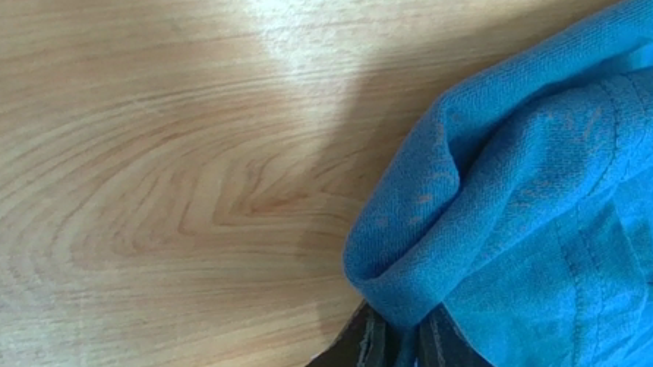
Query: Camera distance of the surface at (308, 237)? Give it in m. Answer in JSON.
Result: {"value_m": 0.143}
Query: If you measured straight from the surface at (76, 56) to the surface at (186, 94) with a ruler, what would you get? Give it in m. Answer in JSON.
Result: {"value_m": 0.018}
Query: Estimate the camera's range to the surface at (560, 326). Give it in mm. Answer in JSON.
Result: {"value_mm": 186}
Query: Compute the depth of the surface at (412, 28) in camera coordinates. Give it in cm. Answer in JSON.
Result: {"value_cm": 12.2}
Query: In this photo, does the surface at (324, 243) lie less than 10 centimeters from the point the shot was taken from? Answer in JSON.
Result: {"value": false}
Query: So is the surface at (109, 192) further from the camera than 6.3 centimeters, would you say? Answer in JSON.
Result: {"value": true}
